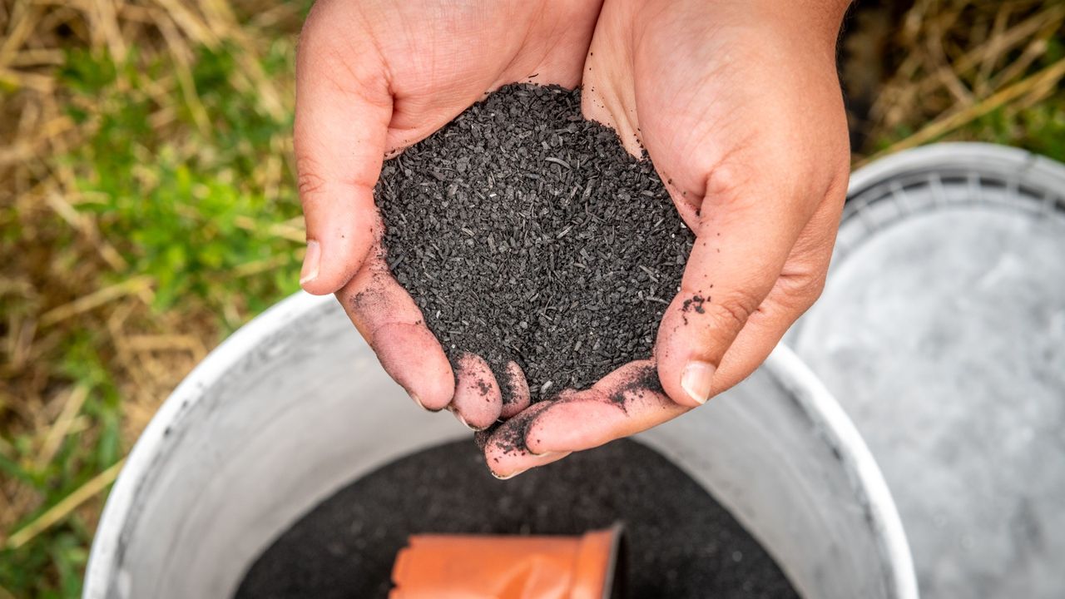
Prompt: For this image, determine the depth of the spot at pixel (634, 473). (in metres) Reply in plain English.
Response: Around 0.444 m.

Prompt: I'd like to know the distance between the pile of biochar located at (535, 239) and the spot at pixel (329, 185). (in metres) Reply in plain English.
Response: Around 0.066 m, point to point.

Prompt: Can you measure the spot at pixel (634, 473) to the spot at pixel (810, 81) (metres)? Reply in plain English.
Response: That's roughly 0.174 m.

Prompt: What's the z-distance of the pile of biochar located at (535, 239) from the camera (metres)? Reply in plain English.
Response: Looks like 0.360 m.

Prompt: distance camera the spot at pixel (751, 77)
(in metres) Reply in plain English.
Response: 0.331 m.

Prompt: Checking: how far is the spot at pixel (810, 81) from my camera right now (metres)? Reply in plain English.
Response: Depth: 0.336 m.

